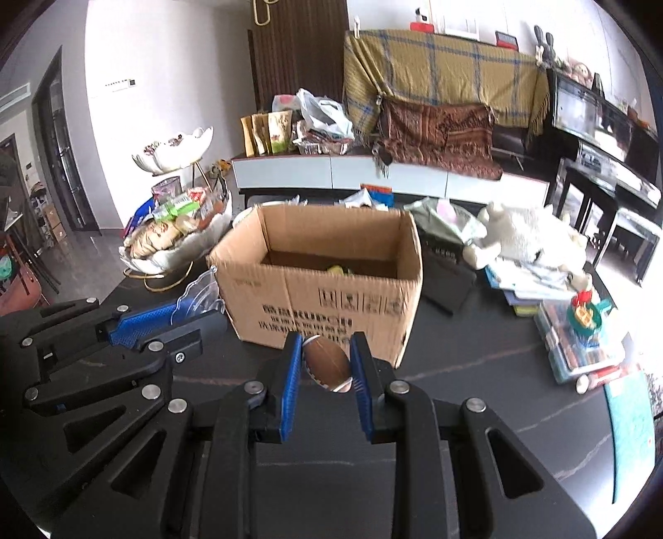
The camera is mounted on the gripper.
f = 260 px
Along the camera's viewing axis, the spot at pixel 402,266 is 32.1 centimeters out.
Depth comparison of the spot at pixel 315,448 and the spot at pixel 489,317: the farther is the spot at pixel 489,317.
In this photo, of the spot at pixel 382,253 and the spot at pixel 324,395, the more distant one is the spot at pixel 382,253.
Along the camera's viewing axis, the spot at pixel 441,221 is 40.3 centimeters out.
In this image, the depth of the spot at pixel 468,315 is roughly 36.4 centimeters.
